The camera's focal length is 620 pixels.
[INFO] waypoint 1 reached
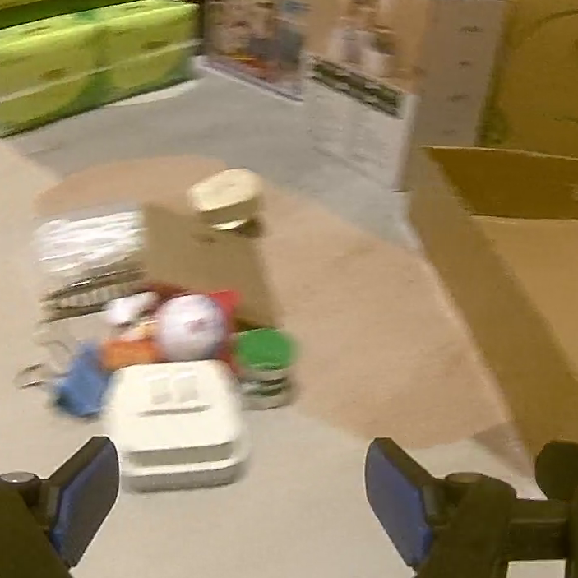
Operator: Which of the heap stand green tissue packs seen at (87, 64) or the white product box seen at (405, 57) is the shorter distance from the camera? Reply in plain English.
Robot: It's the white product box.
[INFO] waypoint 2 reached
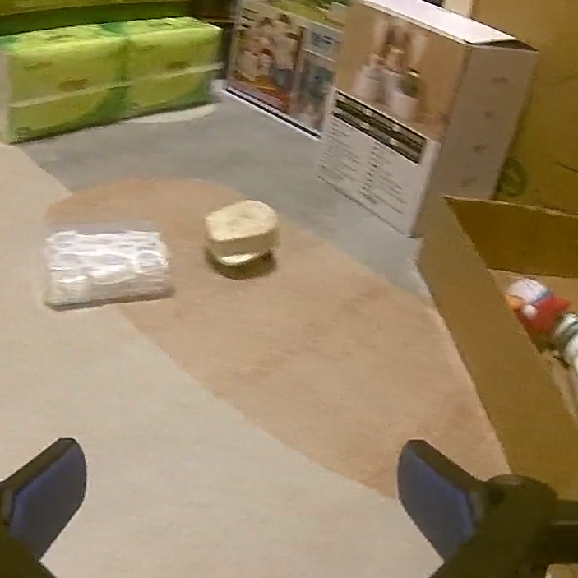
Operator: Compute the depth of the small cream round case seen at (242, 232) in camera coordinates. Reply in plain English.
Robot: The small cream round case seen at (242, 232) sits about 42.0cm away.
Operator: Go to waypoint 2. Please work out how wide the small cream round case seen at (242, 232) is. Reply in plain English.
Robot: It's about 5.2cm across.
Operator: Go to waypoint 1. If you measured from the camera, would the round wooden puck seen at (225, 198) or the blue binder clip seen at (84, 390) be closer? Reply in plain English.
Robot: I'd say the blue binder clip.
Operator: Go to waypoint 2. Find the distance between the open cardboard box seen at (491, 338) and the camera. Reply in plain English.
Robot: Around 35.9cm.
